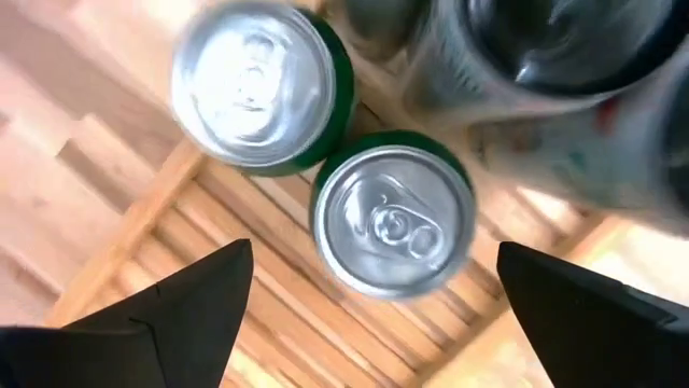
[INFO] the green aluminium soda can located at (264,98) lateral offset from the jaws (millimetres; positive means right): -39
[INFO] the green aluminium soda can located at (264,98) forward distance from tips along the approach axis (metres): 0.02
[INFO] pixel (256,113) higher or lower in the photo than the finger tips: higher
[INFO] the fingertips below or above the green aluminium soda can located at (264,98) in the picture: below
